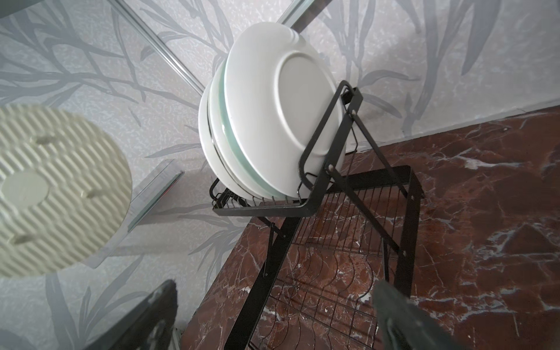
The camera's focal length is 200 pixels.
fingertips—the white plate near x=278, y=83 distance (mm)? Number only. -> 170
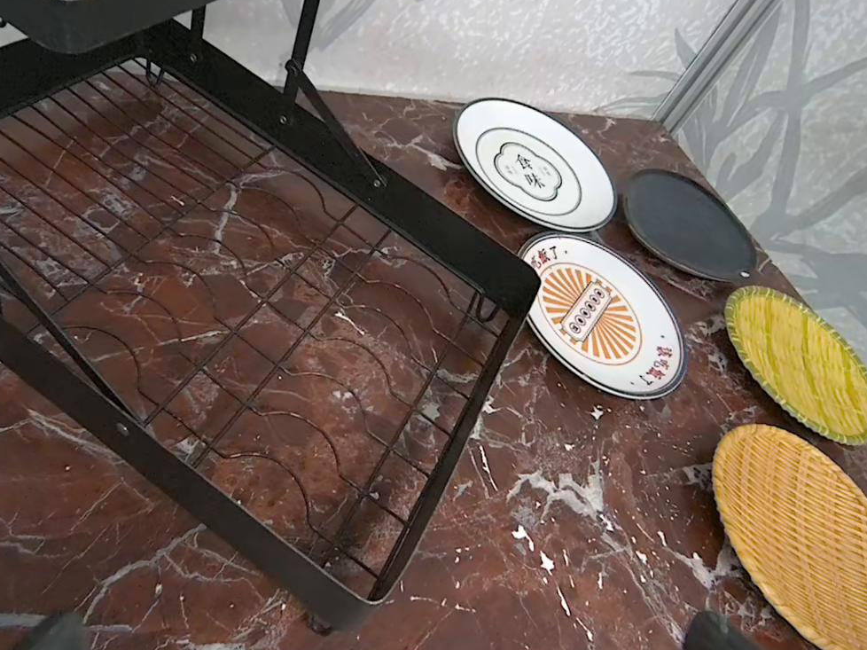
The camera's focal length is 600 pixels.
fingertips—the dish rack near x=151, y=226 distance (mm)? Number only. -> 423
